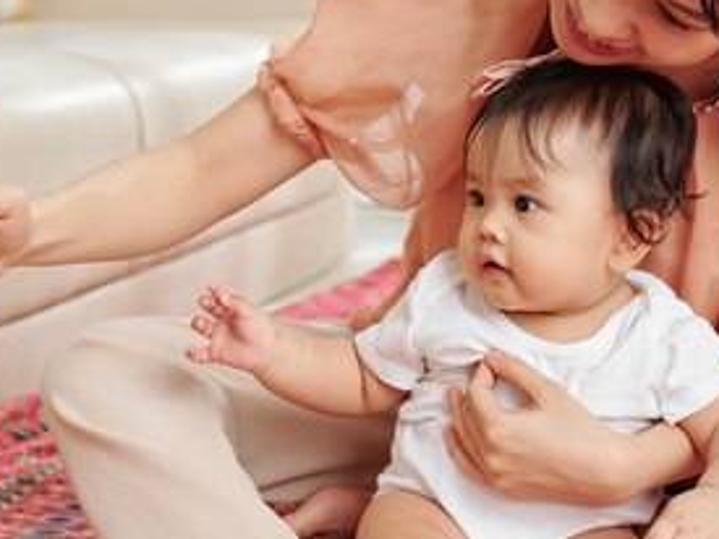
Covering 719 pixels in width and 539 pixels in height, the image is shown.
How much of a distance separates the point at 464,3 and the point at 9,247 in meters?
0.39

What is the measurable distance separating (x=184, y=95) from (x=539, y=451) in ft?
3.82

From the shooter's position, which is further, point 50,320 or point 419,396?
point 50,320

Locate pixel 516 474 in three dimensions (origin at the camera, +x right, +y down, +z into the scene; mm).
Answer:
(103, 136, 1206)

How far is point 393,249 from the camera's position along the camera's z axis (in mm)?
3089

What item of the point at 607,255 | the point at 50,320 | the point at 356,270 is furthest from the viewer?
the point at 356,270

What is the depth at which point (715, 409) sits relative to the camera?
4.01ft

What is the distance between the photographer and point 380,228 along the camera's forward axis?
11.0ft

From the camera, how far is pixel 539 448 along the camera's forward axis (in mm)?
1190

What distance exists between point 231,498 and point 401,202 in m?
0.28

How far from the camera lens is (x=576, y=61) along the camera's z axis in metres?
1.23

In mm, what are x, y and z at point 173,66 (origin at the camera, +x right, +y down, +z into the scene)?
(-235, -257, 2269)

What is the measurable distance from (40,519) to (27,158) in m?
0.46

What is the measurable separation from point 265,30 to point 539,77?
1.47 meters

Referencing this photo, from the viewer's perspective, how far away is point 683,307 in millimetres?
1273

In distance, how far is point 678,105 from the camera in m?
1.24

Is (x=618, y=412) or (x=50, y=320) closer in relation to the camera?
(x=618, y=412)

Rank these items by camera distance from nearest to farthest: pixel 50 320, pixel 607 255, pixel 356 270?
pixel 607 255, pixel 50 320, pixel 356 270

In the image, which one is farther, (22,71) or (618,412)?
(22,71)

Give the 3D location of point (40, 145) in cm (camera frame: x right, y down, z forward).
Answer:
(-34, -13, 191)

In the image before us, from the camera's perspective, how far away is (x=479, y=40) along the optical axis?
53.2 inches

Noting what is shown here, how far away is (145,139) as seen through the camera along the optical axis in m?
2.15

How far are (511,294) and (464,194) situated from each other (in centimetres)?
18
